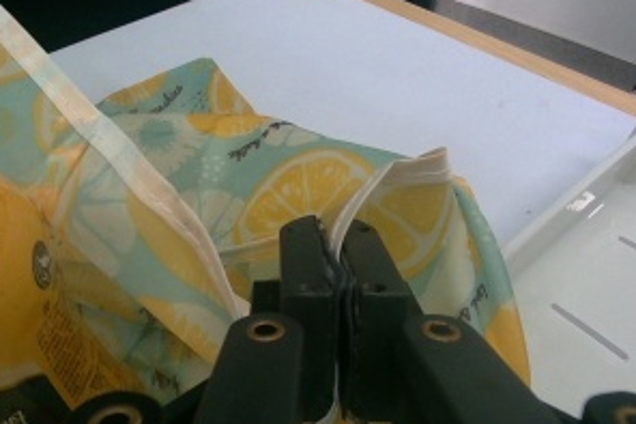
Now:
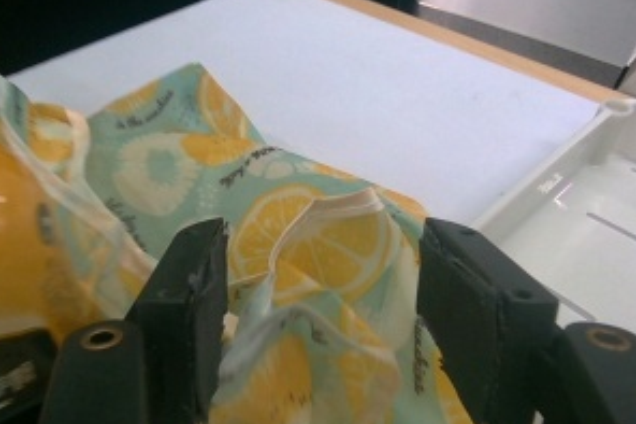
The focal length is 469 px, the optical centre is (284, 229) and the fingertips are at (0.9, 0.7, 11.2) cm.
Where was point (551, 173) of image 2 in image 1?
[583, 192]
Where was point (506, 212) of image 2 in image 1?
[539, 233]
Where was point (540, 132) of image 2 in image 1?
[570, 146]
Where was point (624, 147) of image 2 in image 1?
out of view
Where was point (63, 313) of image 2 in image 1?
[60, 354]
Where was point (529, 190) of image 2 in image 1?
[560, 210]
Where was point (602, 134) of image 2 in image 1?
out of view
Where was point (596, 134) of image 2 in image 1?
[633, 153]
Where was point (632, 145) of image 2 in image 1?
out of view
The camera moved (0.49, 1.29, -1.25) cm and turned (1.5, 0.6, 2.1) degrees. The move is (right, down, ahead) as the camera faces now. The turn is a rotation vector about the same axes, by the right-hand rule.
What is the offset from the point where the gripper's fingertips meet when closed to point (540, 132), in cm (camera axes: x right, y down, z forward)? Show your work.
Match in image 1: (570, 146)
Lens distortion: small
Without the rotation = (570, 146) rotated by (-1.5, -0.6, -2.1) degrees = (559, 149)
Parallax in x = 559 - 540 = 19 px
Pixels from centre = 559 - 284 = 275 px
Depth = (focal length * move right - pixels from centre * move ahead) / parallax = (469 * 0.49 - 275 * (-1.25)) / 19 = (229.81 - (-343.75)) / 19 = 573.56 / 19 = 30.2 cm
Right of the camera = (x - centre x) * depth / focal length = (540 - 284) * 30.2 / 469 = 16.5 cm
Down from the camera = (y - centre y) * depth / focal length = (132 - 229) * 30.2 / 469 = -6.2 cm
From the fingertips = (right, down, depth) - fingertips = (16.5, -6.2, 30.2) - (0.9, 0.7, 11.2) = (15.6, -6.9, 19.0) cm
Between the fingers? no
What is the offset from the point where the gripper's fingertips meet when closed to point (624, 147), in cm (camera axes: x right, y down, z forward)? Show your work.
Match in image 1: out of view, so can't triangulate
Depth ≈ 27.7 cm
Right of the camera ≈ 20.3 cm
Down from the camera ≈ -4.9 cm
From the fingertips = (right, down, depth) - fingertips = (20.3, -4.9, 27.7) - (0.9, 0.7, 11.2) = (19.4, -5.6, 16.5) cm
Between the fingers? no
